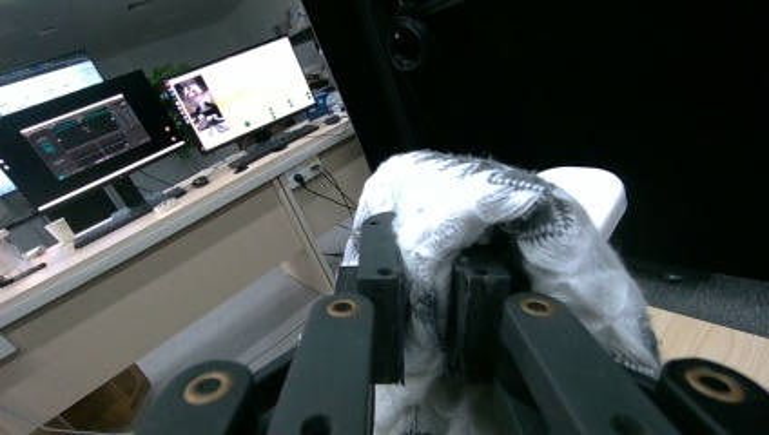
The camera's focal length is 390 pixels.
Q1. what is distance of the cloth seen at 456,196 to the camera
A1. 8.5 cm or so.

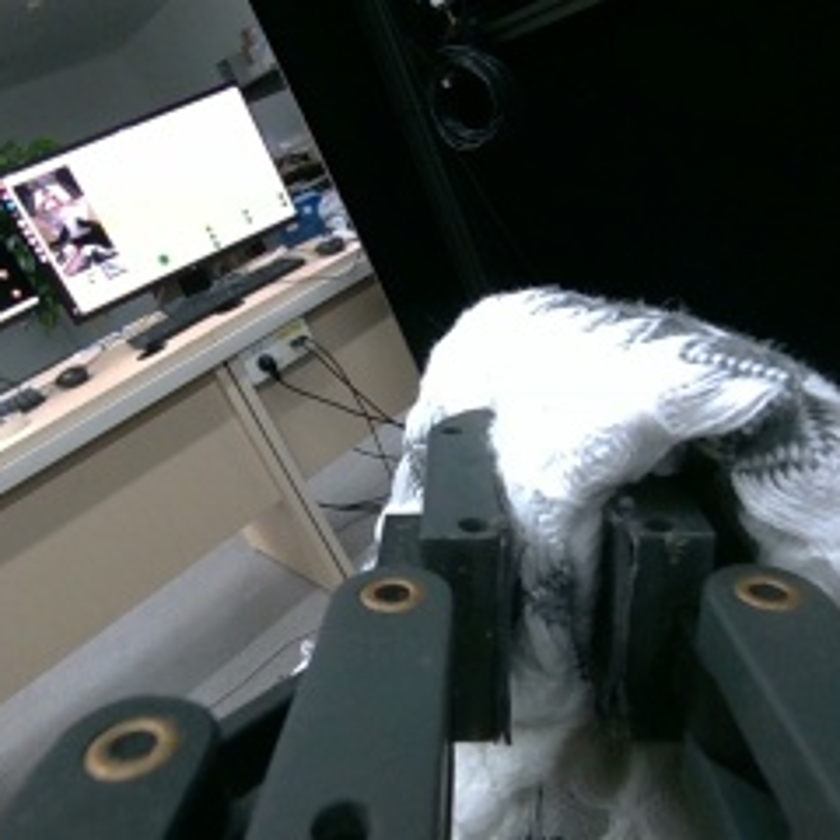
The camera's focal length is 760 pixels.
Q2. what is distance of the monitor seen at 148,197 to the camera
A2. 179.6 cm or so.

